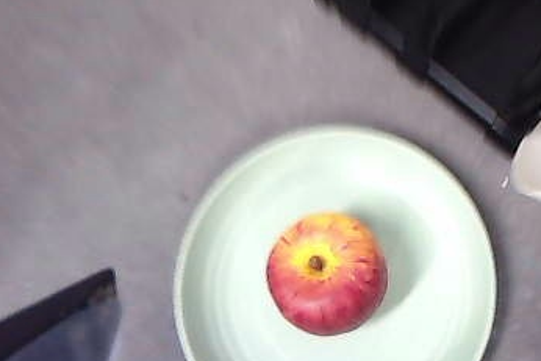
* **the plate near (408, 194) left-right relation to gripper:** Right.
* **lateral move to align with the apple near (324, 272):** Left by 2.6 cm.
* **the plate near (408, 194) along-axis offset from fingertips:** 30.7 cm.
